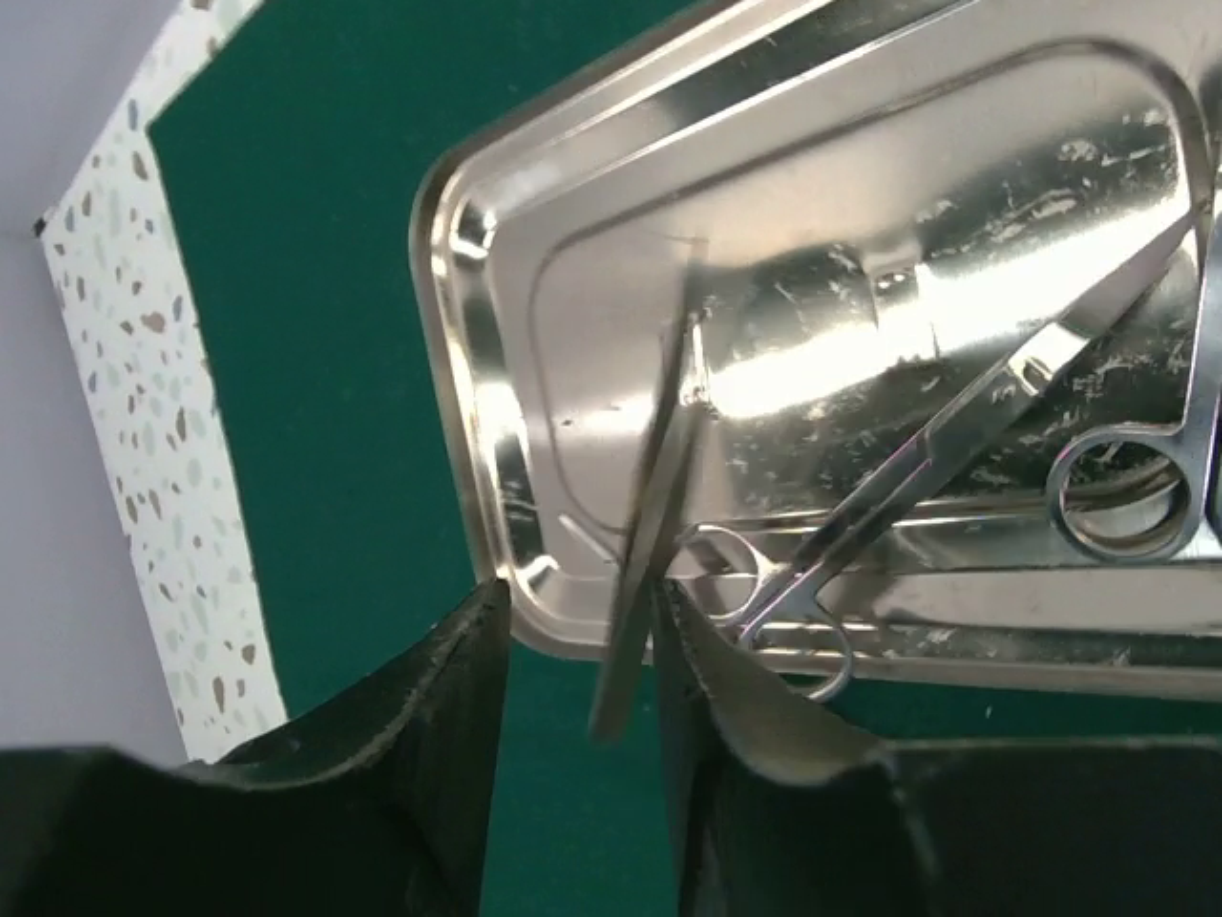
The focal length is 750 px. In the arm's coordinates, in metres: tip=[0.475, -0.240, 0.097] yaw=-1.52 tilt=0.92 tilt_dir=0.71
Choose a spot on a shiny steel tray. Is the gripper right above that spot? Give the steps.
Shiny steel tray: at (898, 180)
Going straight down, the gripper lands at: (746, 523)
Offset right in the picture ≈ 0.035 m
Offset up in the picture ≈ 0.083 m
Picture right, in the arm's axes = (cos(yaw), sin(yaw)) = (cos(-1.52), sin(-1.52)) = (0.051, -0.999)
Picture up, in the arm's axes = (-sin(yaw), cos(yaw)) = (0.999, 0.051)
Move = offset right × picture right + offset up × picture up = 0.035 × (0.051, -0.999) + 0.083 × (0.999, 0.051) = (0.085, -0.031) m
Target = tip + move = (0.475, -0.240) + (0.085, -0.031) = (0.560, -0.271) m
Length of the move = √(0.085² + (-0.031)²) = 0.090 m
Lined up (within 0.02 m)? 0.090 ≥ 0.02, so no
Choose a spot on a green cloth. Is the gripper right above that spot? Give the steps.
Green cloth: at (302, 142)
Going straight down, the gripper lands at: (746, 523)
Offset right in the picture ≈ -0.203 m
Offset up in the picture ≈ 0.126 m
Picture right, in the arm's axes = (cos(yaw), sin(yaw)) = (cos(-1.52), sin(-1.52)) = (0.051, -0.999)
Picture up, in the arm's axes = (-sin(yaw), cos(yaw)) = (0.999, 0.051)
Move = offset right × picture right + offset up × picture up = -0.203 × (0.051, -0.999) + 0.126 × (0.999, 0.051) = (0.116, 0.209) m
Target = tip + move = (0.475, -0.240) + (0.116, 0.209) = (0.591, -0.031) m
Length of the move = √(0.116² + 0.209²) = 0.239 m
Lined up (within 0.02 m)? 0.239 ≥ 0.02, so no
